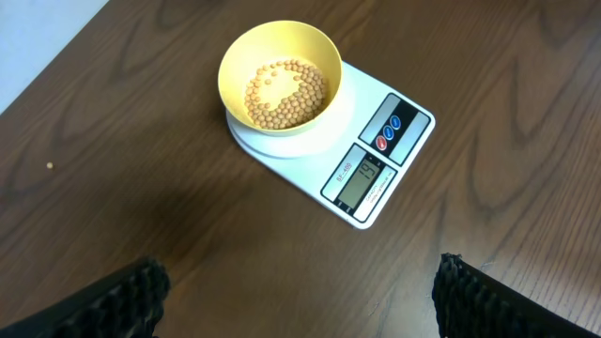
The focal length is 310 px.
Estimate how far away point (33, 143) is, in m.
0.384
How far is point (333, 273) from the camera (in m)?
0.309
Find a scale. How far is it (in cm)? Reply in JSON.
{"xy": [345, 161], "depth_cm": 32.2}
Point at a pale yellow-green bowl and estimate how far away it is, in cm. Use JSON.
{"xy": [280, 40], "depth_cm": 32.0}
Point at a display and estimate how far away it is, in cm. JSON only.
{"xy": [366, 174], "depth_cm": 31.9}
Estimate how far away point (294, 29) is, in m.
0.307
